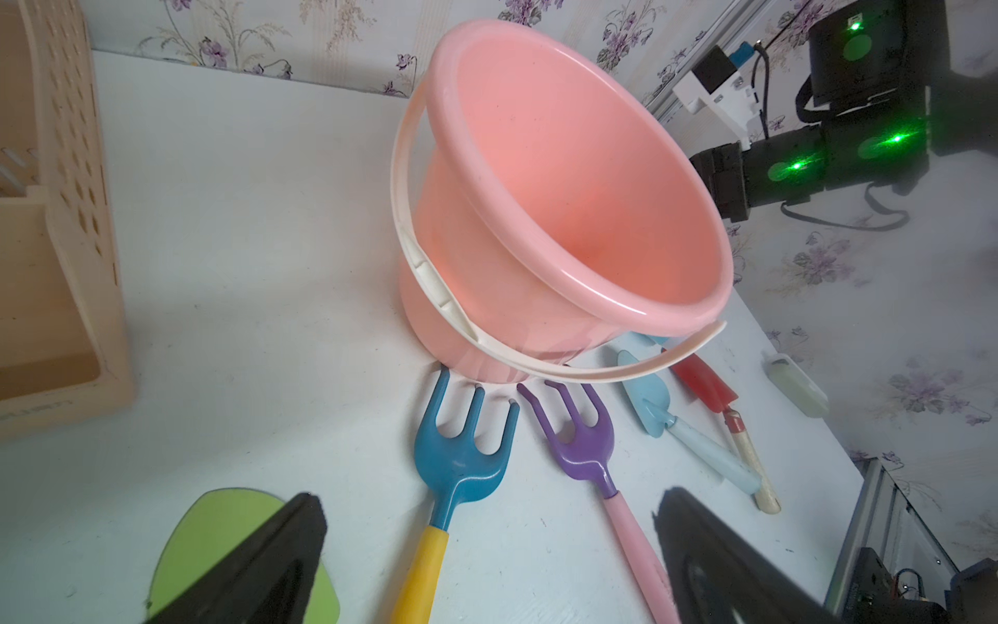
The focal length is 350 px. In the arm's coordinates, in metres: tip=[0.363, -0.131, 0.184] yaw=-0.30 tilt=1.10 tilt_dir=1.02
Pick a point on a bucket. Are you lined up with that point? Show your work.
Bucket: at (611, 226)
Where the gripper would land if it went straight down: (372, 532)
Error right in the picture ≈ 0.146 m
Error up in the picture ≈ 0.217 m
Picture right, in the arm's axes = (cos(yaw), sin(yaw)) = (cos(-0.30), sin(-0.30)) = (0.955, -0.296)
Picture up, in the arm's axes = (-sin(yaw), cos(yaw)) = (0.296, 0.955)
Move = error right × picture right + error up × picture up = 0.146 × (0.955, -0.296) + 0.217 × (0.296, 0.955) = (0.204, 0.164) m
Goal = tip + move = (0.363, -0.131) + (0.204, 0.164) = (0.567, 0.033) m
Distance to move = √(0.204² + 0.164²) = 0.262 m
Lined up (within 0.02 m)? 0.262 ≥ 0.02, so no
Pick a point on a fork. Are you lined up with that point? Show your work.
Fork: at (583, 456)
Where the gripper would land if it went straight down: (372, 532)
Error right in the picture ≈ 0.168 m
Error up in the picture ≈ 0.055 m
Picture right, in the arm's axes = (cos(yaw), sin(yaw)) = (cos(-0.30), sin(-0.30)) = (0.955, -0.296)
Picture up, in the arm's axes = (-sin(yaw), cos(yaw)) = (0.296, 0.955)
Move = error right × picture right + error up × picture up = 0.168 × (0.955, -0.296) + 0.055 × (0.296, 0.955) = (0.177, 0.003) m
Goal = tip + move = (0.363, -0.131) + (0.177, 0.003) = (0.540, -0.128) m
Distance to move = √(0.177² + 0.003²) = 0.177 m
Lined up (within 0.02 m)? 0.177 ≥ 0.02, so no
